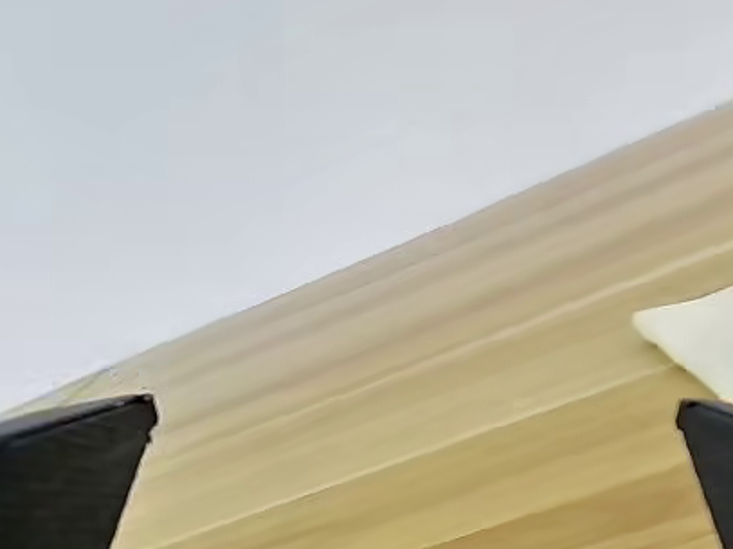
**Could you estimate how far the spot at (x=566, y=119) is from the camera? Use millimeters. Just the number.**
572

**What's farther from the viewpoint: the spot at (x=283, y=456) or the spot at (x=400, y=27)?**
spot at (x=400, y=27)

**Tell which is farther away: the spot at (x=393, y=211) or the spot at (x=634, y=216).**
spot at (x=393, y=211)

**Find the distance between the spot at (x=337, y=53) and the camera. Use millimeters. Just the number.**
562

